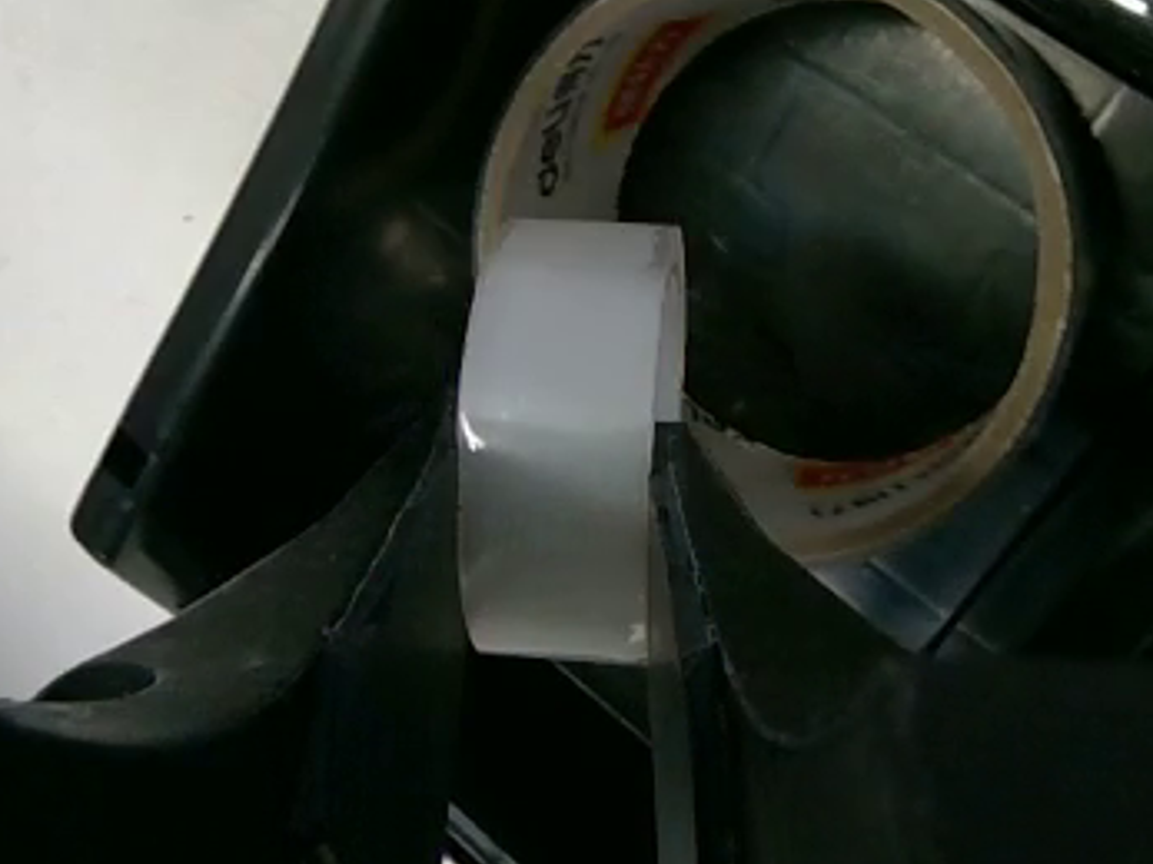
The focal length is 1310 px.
- how wide would u say the small grey-white plastic cylinder is
Report lengths in cm.
- 2.0 cm or so.
- real length of the small grey-white plastic cylinder (cm)?
- I make the small grey-white plastic cylinder about 4.9 cm.
- Which is further into the scene, the black square plastic tray or the small grey-white plastic cylinder?
- The more distant is the black square plastic tray.
- Not the pixel distance, the real one: how far is the black square plastic tray at column 290, row 290 from the small grey-white plastic cylinder at column 566, row 363 (cm)?
- 5.8 cm or so.
